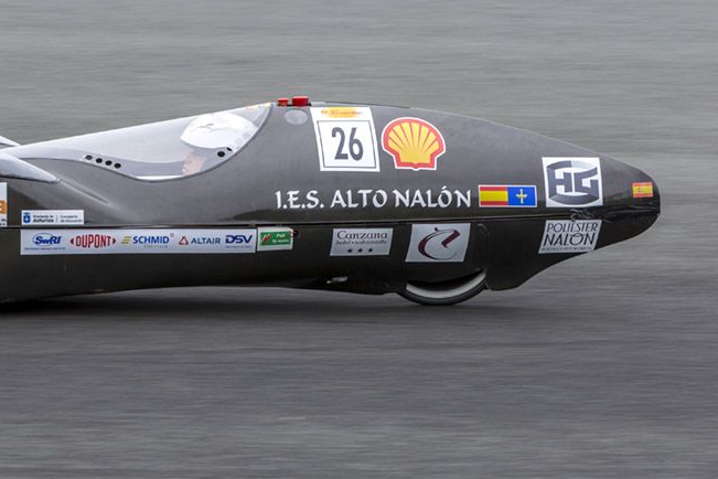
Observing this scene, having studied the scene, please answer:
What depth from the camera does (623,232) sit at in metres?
13.4

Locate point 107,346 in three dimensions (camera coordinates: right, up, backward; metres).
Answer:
(-0.83, -0.35, -12.86)

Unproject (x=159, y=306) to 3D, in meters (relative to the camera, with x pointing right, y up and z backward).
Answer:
(-0.71, -0.24, -13.83)

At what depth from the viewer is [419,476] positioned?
429 inches

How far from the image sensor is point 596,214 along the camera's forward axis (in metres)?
13.3

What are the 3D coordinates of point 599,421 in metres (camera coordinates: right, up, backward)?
(0.73, -0.55, -11.83)

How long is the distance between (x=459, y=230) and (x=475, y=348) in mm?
420

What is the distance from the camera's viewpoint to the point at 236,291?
14348 millimetres

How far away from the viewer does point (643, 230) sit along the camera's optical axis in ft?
44.1

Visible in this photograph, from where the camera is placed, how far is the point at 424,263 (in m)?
13.3

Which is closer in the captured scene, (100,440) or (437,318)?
(100,440)

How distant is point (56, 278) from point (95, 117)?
6.51m

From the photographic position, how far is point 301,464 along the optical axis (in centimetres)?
1101

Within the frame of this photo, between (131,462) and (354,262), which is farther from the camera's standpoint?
(354,262)

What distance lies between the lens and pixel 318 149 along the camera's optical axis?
13.1m

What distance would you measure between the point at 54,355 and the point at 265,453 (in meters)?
1.66

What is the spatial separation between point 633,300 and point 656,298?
0.13 meters

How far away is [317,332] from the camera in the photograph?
43.7ft

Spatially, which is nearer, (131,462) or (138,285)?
(131,462)

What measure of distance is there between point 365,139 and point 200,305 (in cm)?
110

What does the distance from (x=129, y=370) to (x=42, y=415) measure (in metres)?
0.82
